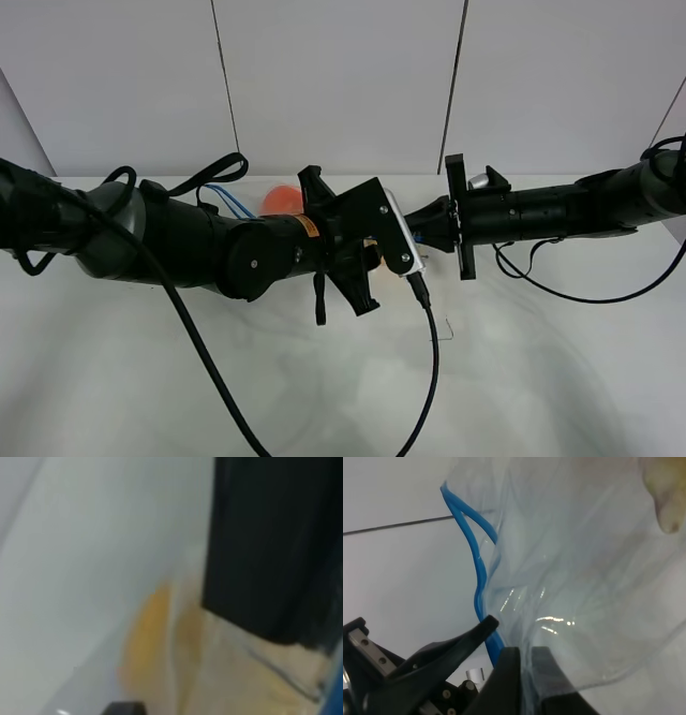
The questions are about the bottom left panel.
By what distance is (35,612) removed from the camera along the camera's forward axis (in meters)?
0.49

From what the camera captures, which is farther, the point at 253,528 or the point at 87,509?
the point at 87,509

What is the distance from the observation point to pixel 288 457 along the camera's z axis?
100mm

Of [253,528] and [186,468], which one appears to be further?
[186,468]

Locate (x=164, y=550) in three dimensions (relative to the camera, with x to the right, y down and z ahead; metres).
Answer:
(-0.004, -0.020, 0.415)

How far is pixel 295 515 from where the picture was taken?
3.93 inches

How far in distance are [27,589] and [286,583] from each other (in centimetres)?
42.4

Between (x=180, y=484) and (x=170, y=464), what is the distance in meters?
0.02

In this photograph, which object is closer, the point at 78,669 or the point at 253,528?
the point at 253,528

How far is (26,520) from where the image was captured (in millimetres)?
565

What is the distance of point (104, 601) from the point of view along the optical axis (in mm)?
436

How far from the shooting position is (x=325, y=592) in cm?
10.1

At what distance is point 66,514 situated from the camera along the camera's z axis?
521mm

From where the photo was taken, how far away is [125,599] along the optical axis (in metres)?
0.42

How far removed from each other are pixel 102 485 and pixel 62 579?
0.237 ft

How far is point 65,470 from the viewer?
55.7cm

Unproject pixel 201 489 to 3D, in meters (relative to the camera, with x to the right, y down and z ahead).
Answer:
(0.017, -0.056, 0.418)

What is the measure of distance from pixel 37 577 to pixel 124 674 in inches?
5.81

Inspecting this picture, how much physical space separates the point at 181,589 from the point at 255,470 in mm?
282

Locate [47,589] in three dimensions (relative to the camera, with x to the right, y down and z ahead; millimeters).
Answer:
(-81, 3, 490)

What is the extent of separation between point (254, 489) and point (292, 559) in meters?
0.01
